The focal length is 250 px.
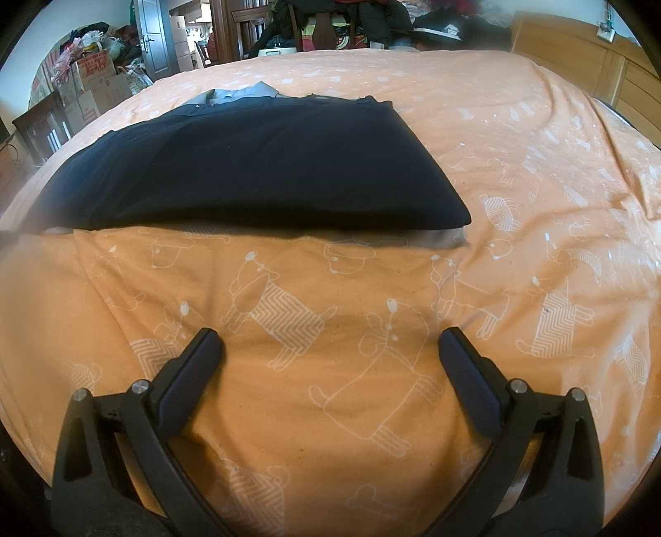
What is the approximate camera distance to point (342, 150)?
0.169m

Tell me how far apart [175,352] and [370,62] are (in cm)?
75.5

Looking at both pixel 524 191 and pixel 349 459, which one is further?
pixel 524 191

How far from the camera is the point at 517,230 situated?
0.127m

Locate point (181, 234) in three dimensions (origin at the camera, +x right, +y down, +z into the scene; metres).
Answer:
(-0.092, -0.015, 0.138)

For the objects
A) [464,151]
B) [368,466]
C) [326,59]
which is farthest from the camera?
[326,59]

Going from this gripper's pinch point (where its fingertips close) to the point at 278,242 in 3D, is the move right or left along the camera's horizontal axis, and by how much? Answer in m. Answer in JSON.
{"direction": "left", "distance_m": 0.028}

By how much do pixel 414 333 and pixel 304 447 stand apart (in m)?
0.063

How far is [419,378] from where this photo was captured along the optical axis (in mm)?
88

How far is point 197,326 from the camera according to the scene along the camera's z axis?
0.103 metres

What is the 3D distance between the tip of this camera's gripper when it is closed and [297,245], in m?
0.047

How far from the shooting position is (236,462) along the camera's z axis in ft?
0.213

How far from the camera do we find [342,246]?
0.134 meters

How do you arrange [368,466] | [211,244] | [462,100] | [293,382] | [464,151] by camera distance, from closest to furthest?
[368,466], [293,382], [211,244], [464,151], [462,100]

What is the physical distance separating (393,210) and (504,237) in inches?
2.78

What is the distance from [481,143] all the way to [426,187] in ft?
0.445

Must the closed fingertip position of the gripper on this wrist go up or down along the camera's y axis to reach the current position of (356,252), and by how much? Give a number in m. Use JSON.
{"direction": "up", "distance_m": 0.040}

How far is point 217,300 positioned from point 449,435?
11.7 centimetres

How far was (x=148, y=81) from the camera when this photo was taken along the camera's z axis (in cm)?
127.4

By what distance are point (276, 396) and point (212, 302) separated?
0.054 metres

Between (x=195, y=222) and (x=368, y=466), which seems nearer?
(x=368, y=466)

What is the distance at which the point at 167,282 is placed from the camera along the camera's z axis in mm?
114

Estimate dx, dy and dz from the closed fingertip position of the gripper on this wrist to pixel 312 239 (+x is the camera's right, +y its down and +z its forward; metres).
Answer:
(-0.010, -0.047, 0.009)

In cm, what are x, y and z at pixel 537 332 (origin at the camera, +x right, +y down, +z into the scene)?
(10.3, 3.6, 8.9)

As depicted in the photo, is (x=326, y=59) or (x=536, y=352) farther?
(x=326, y=59)

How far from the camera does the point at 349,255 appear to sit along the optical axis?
0.130 metres

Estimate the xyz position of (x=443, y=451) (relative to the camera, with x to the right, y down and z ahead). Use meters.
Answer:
(0.043, 0.072, 0.067)
